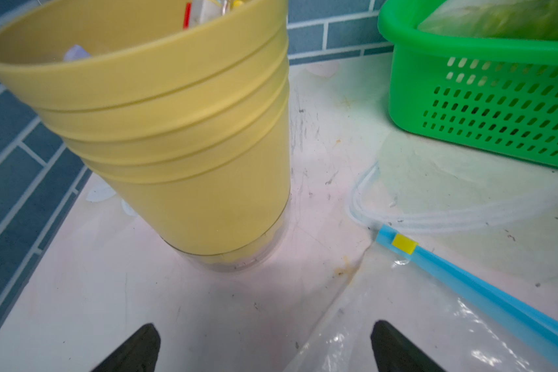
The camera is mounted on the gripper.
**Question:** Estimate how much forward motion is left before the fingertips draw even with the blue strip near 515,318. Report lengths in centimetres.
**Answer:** roughly 3.1 centimetres

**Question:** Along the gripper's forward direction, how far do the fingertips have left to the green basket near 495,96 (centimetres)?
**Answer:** roughly 13.0 centimetres

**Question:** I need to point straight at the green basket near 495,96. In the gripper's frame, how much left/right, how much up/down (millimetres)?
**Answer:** 185 millimetres right; 78 millimetres up

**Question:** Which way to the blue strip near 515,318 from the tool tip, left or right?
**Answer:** right

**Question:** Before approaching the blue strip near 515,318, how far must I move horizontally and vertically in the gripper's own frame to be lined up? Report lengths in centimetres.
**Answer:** 16.0 centimetres right; 3.8 centimetres down

